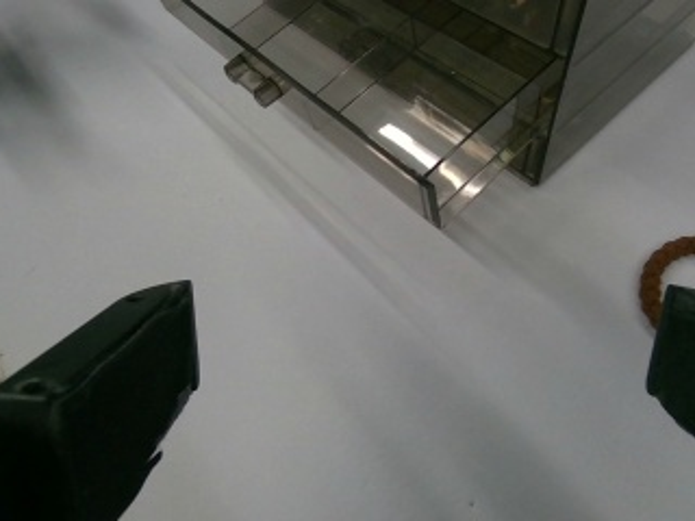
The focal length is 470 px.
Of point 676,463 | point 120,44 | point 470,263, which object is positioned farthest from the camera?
point 120,44

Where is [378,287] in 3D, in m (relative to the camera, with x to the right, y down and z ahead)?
(0.014, 0.012, 0.213)

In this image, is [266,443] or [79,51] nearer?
[266,443]

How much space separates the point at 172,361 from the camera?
0.234 ft

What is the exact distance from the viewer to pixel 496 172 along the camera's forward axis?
0.190 m

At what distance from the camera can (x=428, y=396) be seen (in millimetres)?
187

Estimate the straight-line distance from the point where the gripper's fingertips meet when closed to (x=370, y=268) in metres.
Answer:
0.107

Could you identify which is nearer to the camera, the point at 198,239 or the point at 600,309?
the point at 600,309

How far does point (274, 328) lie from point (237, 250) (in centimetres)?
4.8

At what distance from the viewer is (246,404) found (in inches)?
7.94

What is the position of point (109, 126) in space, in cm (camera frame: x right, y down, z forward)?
(-14.9, -8.4, 30.3)

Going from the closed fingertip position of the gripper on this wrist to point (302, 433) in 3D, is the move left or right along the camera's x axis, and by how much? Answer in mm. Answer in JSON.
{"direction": "left", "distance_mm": 33}

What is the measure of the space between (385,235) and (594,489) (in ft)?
0.432

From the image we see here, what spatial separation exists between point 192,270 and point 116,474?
0.186 m

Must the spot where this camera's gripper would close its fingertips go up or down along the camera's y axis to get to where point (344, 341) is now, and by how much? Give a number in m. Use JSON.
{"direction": "down", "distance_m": 0.029}

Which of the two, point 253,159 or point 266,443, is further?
point 253,159

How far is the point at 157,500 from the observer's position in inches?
7.54

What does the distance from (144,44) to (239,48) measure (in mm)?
159

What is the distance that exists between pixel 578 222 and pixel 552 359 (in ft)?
0.217

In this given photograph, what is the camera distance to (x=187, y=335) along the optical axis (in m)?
0.075

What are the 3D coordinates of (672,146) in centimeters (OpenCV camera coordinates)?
(15.5, -5.5, 21.6)

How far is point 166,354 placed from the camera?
0.070m

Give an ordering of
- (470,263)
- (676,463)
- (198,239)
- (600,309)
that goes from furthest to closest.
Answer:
(198,239), (470,263), (600,309), (676,463)

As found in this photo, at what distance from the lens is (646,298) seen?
0.183 meters

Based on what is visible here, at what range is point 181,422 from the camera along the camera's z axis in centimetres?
20.4

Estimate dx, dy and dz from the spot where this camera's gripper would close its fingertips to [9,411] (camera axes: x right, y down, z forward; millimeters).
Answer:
(-51, 10, -59)

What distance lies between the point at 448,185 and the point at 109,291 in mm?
178
